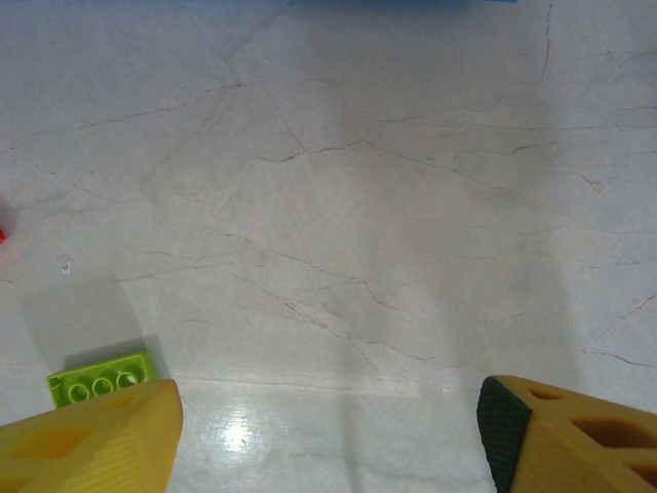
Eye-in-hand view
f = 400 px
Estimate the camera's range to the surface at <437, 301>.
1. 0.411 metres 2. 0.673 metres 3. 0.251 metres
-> 3. 0.251 metres
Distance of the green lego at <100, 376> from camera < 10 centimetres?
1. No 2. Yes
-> 1. No
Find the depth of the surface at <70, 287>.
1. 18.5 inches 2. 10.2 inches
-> 2. 10.2 inches
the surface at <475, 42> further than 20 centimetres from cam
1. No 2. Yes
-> 2. Yes
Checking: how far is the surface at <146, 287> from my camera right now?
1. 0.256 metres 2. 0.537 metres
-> 1. 0.256 metres
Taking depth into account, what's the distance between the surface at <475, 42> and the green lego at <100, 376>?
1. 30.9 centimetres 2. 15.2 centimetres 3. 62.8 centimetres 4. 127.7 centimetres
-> 1. 30.9 centimetres
